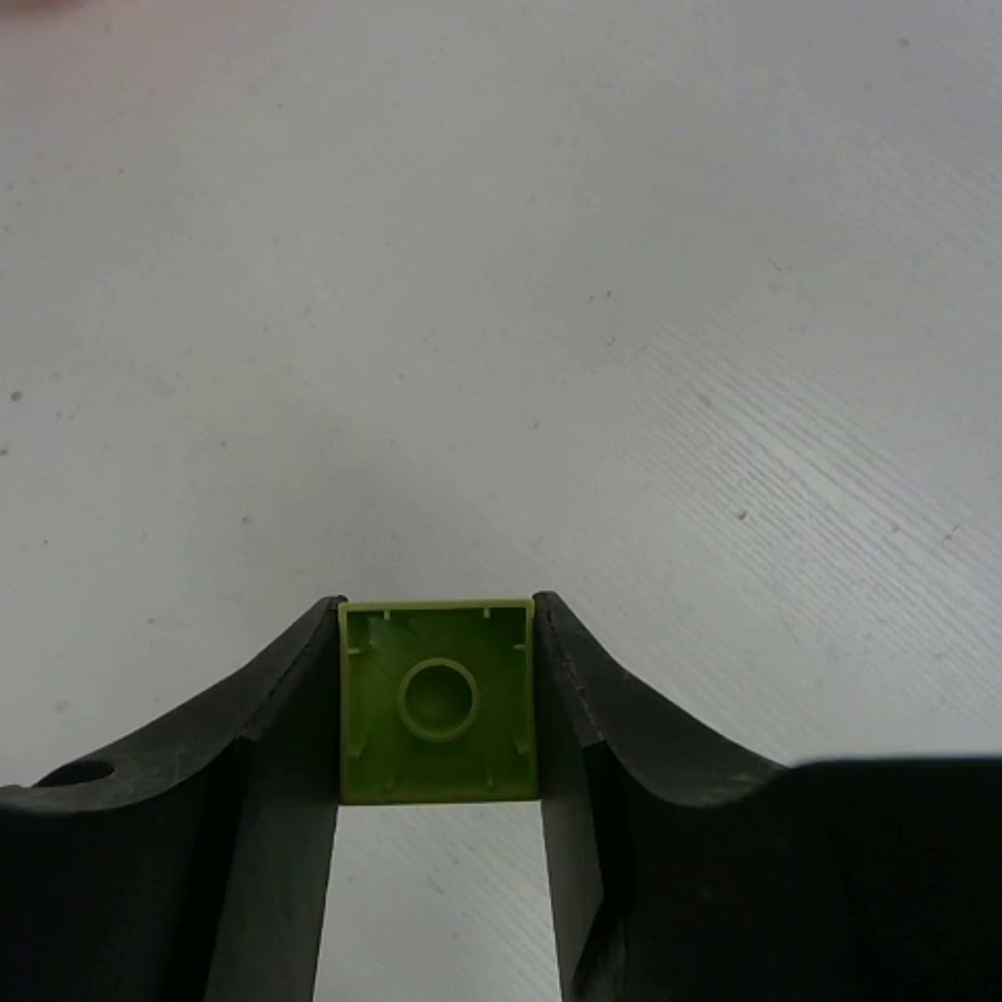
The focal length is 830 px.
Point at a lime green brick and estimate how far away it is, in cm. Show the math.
Location: (441, 700)
Opposite edges: (434, 604), (440, 802)
Apparent span = √((440 - 434)² + (802 - 604)²) = 198 px
True span ≈ 3.1 cm
Distance from the camera = focal length × true span / apparent span = 830 × 3.1 / 198 = 13.0 cm
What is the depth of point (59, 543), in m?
0.371
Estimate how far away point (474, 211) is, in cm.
33.8
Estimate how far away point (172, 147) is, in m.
0.365
